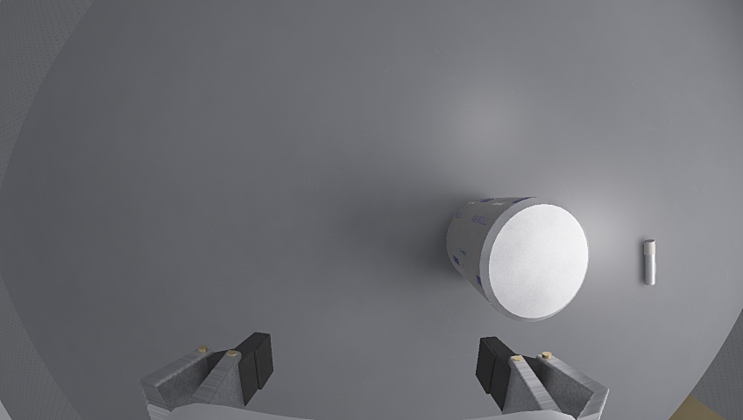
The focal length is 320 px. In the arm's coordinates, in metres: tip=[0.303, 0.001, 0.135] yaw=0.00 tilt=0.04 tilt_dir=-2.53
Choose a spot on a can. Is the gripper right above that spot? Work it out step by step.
Can: at (520, 254)
Where the gripper would land: (380, 292)
Offset right in the picture ≈ 0.079 m
Offset up in the picture ≈ 0.054 m
Picture right, in the arm's axes = (cos(yaw), sin(yaw)) = (cos(0.00), sin(0.00)) = (1.000, 0.000)
Picture up, in the arm's axes = (-sin(yaw), cos(yaw)) = (0.000, 1.000)
Move = offset right × picture right + offset up × picture up = 0.079 × (1.000, 0.000) + 0.054 × (0.000, 1.000) = (0.079, 0.054) m
Target = tip + move = (0.303, 0.001) + (0.079, 0.054) = (0.382, 0.055) m
Distance to move = √(0.079² + 0.054²) = 0.096 m
Lined up (within 0.02 m)? 0.096 ≥ 0.02, so no
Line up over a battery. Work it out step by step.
Battery: at (649, 262)
Where the gripper would land: (380, 292)
Offset right in the picture ≈ 0.296 m
Offset up in the picture ≈ 0.022 m
Picture right, in the arm's axes = (cos(yaw), sin(yaw)) = (cos(0.00), sin(0.00)) = (1.000, 0.000)
Picture up, in the arm's axes = (-sin(yaw), cos(yaw)) = (0.000, 1.000)
Move = offset right × picture right + offset up × picture up = 0.296 × (1.000, 0.000) + 0.022 × (0.000, 1.000) = (0.296, 0.022) m
Target = tip + move = (0.303, 0.001) + (0.296, 0.022) = (0.599, 0.023) m
Distance to move = √(0.296² + 0.022²) = 0.297 m
Lined up before moving (within 0.02 m)? 0.297 ≥ 0.02, so no
